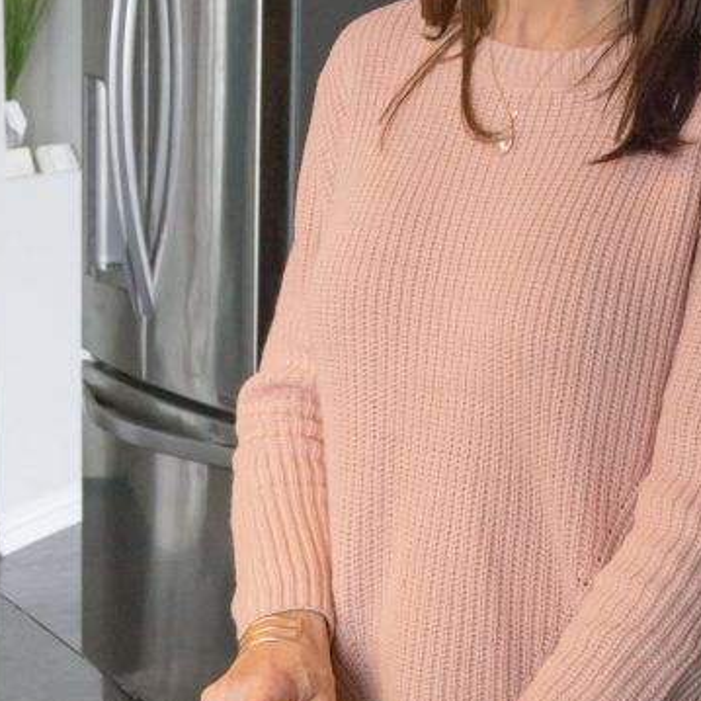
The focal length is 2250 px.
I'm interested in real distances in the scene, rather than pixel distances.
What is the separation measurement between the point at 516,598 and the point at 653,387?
7.2 inches

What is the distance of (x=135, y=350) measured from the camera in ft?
13.9

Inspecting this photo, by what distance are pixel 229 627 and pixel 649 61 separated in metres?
2.52

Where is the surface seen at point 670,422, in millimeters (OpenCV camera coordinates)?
(222, 50, 1554)

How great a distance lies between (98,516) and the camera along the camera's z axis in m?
4.46

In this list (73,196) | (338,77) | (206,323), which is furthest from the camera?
(73,196)

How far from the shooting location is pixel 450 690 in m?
1.67

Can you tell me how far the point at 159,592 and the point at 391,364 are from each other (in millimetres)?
2620

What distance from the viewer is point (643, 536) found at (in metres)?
1.54

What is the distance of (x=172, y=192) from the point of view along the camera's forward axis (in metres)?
4.08

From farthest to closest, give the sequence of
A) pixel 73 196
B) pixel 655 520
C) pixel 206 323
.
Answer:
pixel 73 196
pixel 206 323
pixel 655 520

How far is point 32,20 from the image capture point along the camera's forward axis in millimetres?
6470

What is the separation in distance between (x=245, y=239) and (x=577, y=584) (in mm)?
2372

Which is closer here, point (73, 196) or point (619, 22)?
point (619, 22)

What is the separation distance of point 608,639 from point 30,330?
16.4 feet

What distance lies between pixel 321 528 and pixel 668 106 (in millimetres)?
431

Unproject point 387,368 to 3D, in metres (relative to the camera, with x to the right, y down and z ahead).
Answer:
(0.03, 0.01, 1.67)

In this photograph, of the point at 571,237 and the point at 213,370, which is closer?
the point at 571,237

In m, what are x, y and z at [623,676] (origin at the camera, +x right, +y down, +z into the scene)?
(0.19, 0.22, 1.51)

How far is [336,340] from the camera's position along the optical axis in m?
1.71

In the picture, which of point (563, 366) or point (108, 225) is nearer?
point (563, 366)

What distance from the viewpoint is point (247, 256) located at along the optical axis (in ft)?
12.9

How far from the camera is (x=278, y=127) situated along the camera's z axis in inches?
153
